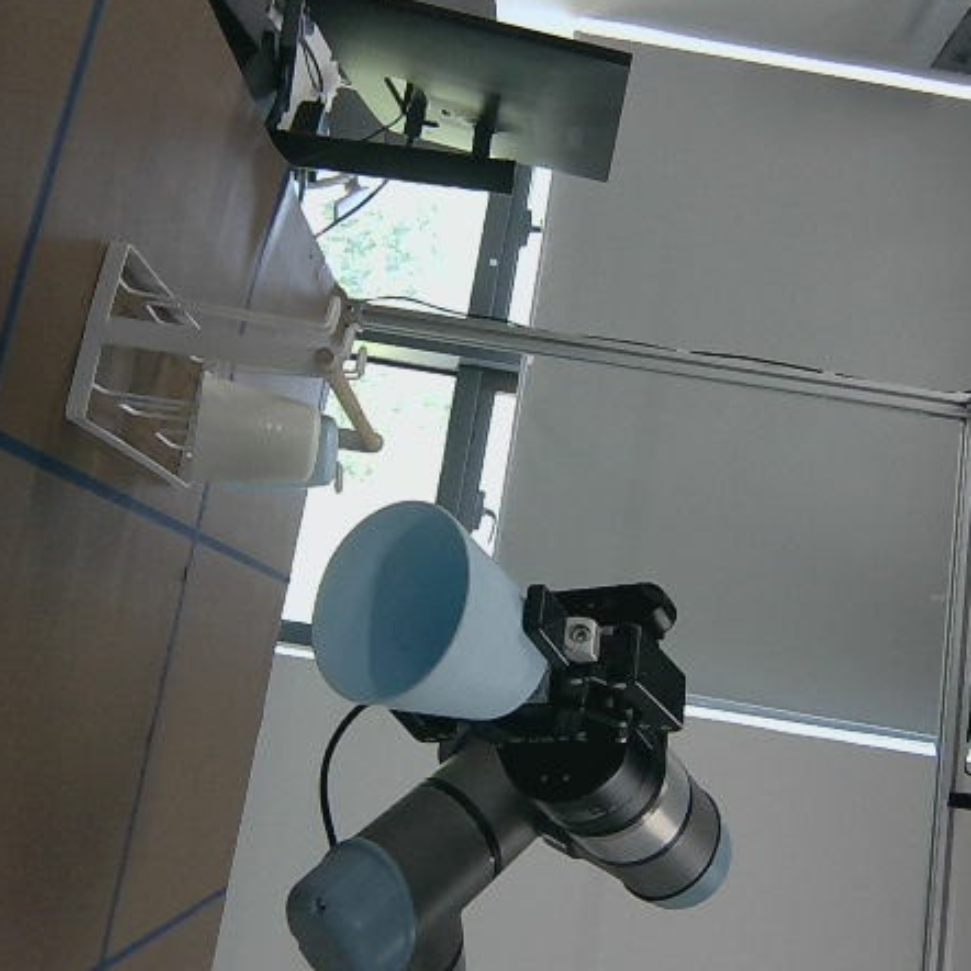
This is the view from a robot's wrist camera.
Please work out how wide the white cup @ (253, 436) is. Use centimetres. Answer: 8.5
